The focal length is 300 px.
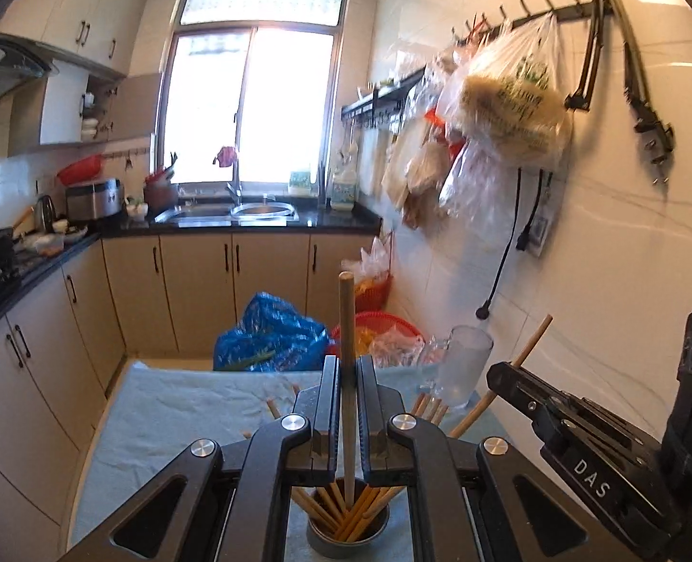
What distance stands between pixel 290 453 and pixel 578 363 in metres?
0.58

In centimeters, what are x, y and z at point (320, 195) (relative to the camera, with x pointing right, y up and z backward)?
(-15.7, 53.3, -177.1)

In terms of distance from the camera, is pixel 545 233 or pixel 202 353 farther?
pixel 202 353

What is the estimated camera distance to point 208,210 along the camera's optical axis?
148.3 centimetres

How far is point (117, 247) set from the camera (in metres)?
1.12

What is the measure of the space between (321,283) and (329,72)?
1.37 meters

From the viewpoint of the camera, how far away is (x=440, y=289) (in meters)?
0.92

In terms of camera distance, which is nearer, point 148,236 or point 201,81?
point 148,236

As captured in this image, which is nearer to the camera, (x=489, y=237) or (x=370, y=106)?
(x=489, y=237)

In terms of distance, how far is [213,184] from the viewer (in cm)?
168.3

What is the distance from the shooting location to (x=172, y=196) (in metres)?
1.47

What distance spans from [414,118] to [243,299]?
3.653 feet

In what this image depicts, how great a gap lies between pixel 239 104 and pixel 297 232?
1.02m

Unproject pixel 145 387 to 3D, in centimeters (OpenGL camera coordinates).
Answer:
(-37.4, -19.5, -42.8)

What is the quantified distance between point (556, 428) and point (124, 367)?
1.86 meters

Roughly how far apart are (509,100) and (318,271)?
3.857 feet

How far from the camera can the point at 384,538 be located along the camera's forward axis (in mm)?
264

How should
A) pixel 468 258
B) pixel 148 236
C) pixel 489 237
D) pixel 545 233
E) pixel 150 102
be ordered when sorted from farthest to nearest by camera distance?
pixel 150 102 > pixel 148 236 > pixel 468 258 > pixel 489 237 > pixel 545 233

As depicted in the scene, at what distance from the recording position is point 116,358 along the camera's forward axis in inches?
48.21

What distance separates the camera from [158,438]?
1.119 ft

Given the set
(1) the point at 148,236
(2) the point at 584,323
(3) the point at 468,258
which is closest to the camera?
(2) the point at 584,323

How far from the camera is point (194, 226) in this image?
3.967 ft

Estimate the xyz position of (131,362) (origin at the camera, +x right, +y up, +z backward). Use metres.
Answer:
(-1.249, -0.463, -1.337)
